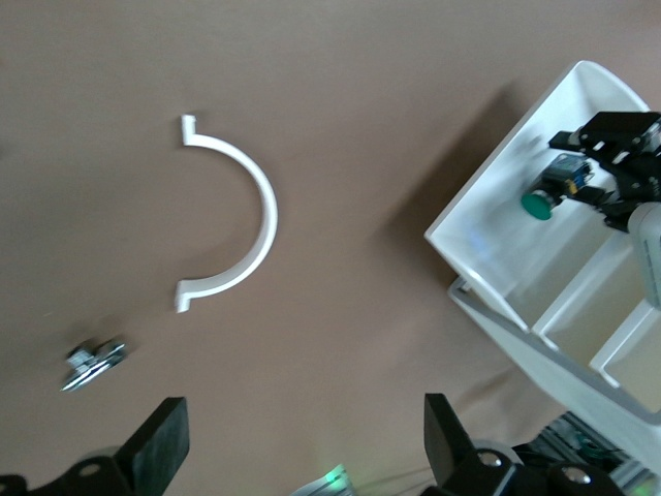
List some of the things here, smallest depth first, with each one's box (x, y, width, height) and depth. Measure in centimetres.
shiny chrome metal part: [61, 340, 65, 51], 39.6 cm
white curved plastic handle: [175, 115, 103, 198], 40.7 cm
white plastic bin: [426, 61, 235, 412], 43.7 cm
white plastic tray: [532, 231, 111, 135], 44.4 cm
white plastic tray: [426, 61, 223, 270], 48.9 cm

